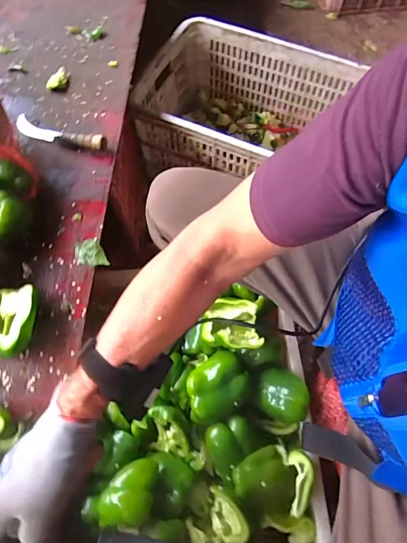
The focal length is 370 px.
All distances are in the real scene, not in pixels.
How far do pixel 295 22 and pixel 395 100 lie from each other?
1373 mm

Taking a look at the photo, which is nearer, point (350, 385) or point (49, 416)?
point (350, 385)

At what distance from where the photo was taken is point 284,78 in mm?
907

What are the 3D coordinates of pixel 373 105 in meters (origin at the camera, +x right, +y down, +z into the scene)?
(0.104, -0.102, 0.216)

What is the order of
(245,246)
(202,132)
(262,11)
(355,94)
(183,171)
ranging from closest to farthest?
(355,94) → (245,246) → (183,171) → (202,132) → (262,11)

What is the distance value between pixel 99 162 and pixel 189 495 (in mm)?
523

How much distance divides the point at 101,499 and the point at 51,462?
0.585ft

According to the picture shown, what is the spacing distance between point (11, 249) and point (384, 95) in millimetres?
550

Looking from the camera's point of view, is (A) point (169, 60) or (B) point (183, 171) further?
(A) point (169, 60)

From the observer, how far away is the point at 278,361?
56.3 cm

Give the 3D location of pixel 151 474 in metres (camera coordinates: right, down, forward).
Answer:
(-0.063, 0.246, 0.481)

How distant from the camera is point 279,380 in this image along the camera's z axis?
54.2 centimetres

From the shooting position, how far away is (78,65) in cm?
73.1

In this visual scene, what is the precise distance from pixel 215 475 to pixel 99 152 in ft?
1.75

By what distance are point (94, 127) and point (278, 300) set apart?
1.518 feet

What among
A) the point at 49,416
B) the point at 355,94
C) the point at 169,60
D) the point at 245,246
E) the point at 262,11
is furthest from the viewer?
the point at 262,11

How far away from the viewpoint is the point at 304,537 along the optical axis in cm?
49.8

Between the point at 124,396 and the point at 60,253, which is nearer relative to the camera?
the point at 124,396

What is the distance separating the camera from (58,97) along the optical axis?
697mm

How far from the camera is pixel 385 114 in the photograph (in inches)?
8.32

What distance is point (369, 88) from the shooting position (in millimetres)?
220

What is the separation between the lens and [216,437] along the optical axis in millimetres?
513

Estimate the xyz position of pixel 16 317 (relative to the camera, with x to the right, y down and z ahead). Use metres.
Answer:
(-0.239, 0.058, 0.495)
